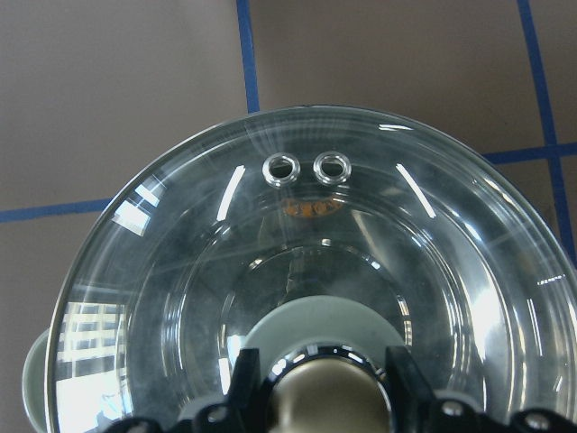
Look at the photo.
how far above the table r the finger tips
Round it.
Roughly 17 cm.
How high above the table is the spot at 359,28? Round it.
Roughly 0 cm.
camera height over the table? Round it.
Roughly 34 cm.
